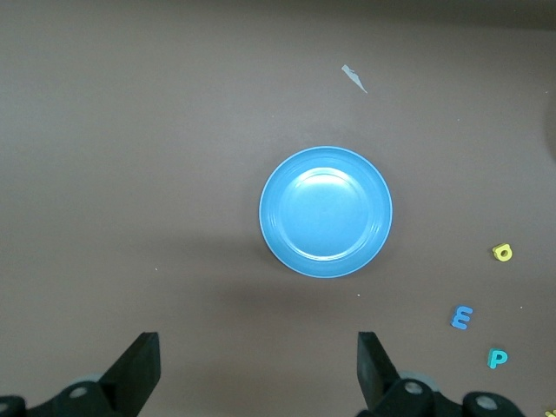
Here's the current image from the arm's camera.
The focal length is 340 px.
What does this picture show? An empty blue plate sits on a plain grey-brown surface, with a few small colourful letters to the right, a pale scrap above, and two dark gripper fingers at the bottom edge.
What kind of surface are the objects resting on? They are resting on a plain, smooth grey-brown surface.
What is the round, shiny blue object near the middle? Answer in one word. Plate
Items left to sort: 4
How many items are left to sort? There are 4 items left to sort.
What distance is the blue plate at (326, 211) from the camera at, in cm? Leave out the unit. 52.0
Pixel (49, 127) is how far from the camera, in cm? Leave out the unit. 51.9
please estimate depth for pixel (433, 260)
(in cm) Leave out the unit. 53.2
